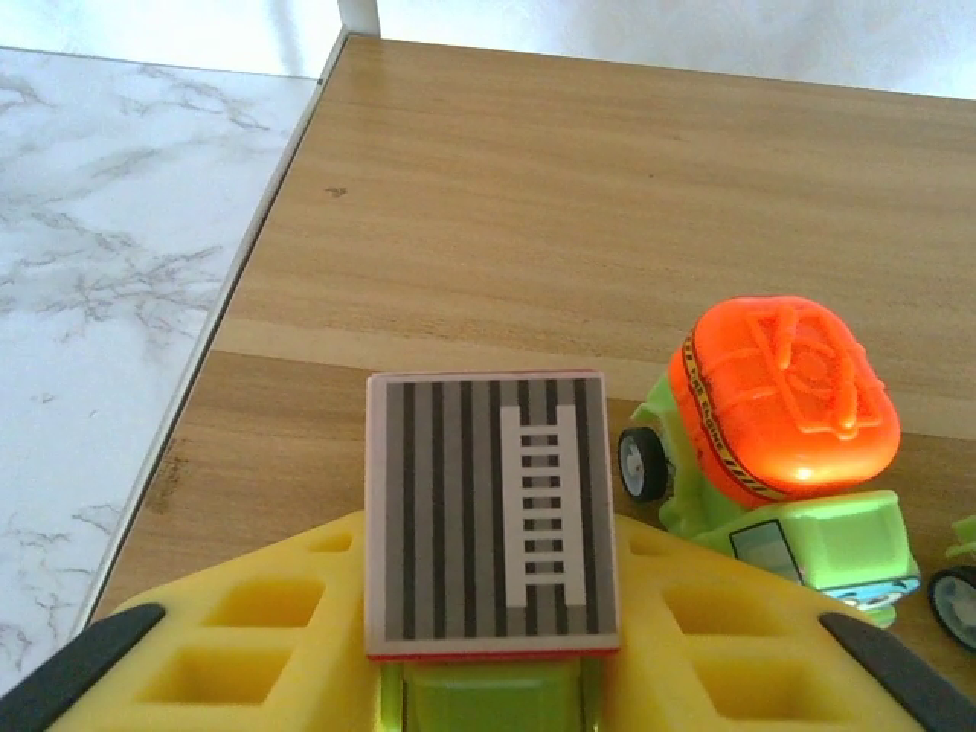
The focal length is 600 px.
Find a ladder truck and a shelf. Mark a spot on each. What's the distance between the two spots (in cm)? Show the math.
Ladder truck: pixel (491, 511), depth: about 6.5 cm
Shelf: pixel (610, 199), depth: about 14.9 cm
Gap in the image plane: about 6.5 cm
Depth gap = 14.9 - 6.5 = 8.4 cm
Distance = sqrt(gap in the image plane^2 + depth gap^2) = sqrt(6.5^2 + 8.4^2) = 10.6 cm
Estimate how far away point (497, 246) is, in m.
0.139
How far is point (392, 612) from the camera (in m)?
0.063
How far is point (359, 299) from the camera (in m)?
0.129
